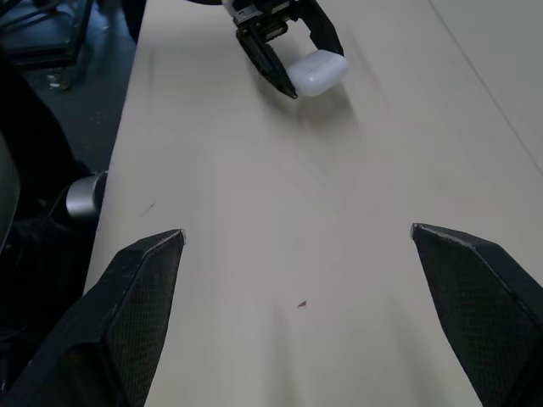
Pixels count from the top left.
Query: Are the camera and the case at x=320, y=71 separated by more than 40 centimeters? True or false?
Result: false
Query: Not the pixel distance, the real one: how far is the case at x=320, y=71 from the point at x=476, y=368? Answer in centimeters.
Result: Approximately 25.5 centimeters.
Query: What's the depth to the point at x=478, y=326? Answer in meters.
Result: Looks like 0.072 meters.
